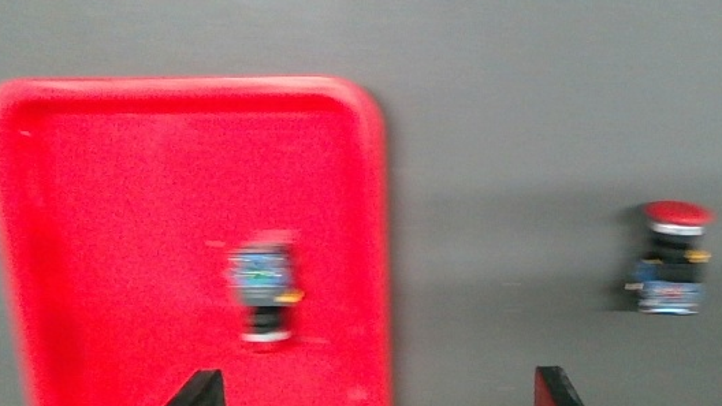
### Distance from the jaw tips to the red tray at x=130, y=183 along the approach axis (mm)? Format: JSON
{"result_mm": 220}

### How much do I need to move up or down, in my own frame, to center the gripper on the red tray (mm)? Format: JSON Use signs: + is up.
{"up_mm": 57}

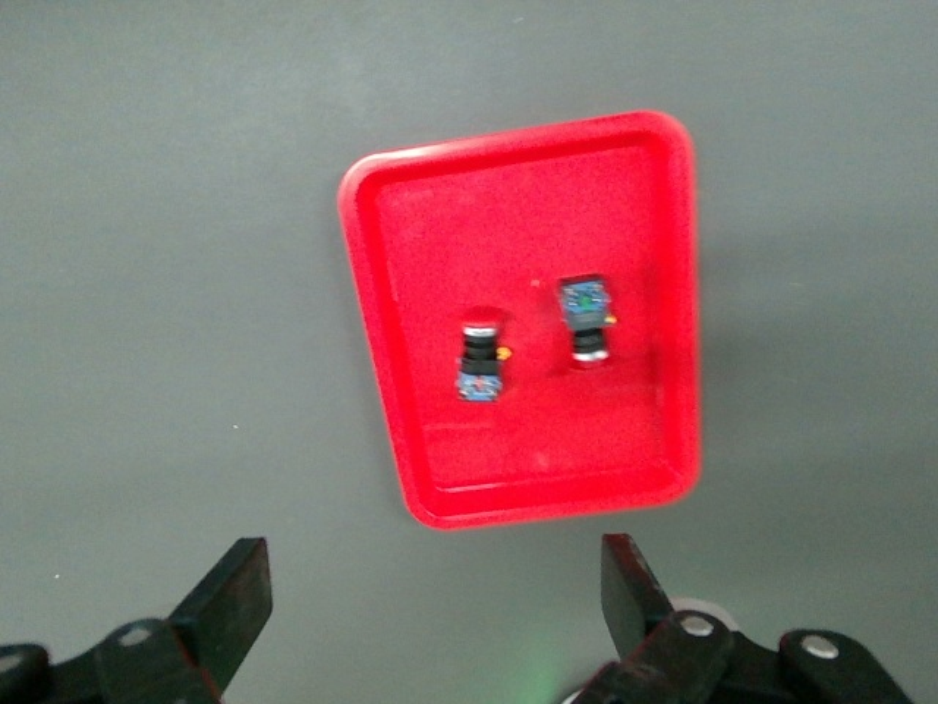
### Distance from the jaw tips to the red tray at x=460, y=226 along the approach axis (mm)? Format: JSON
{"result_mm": 306}

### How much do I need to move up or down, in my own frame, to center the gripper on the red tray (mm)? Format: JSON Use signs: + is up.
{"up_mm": 142}

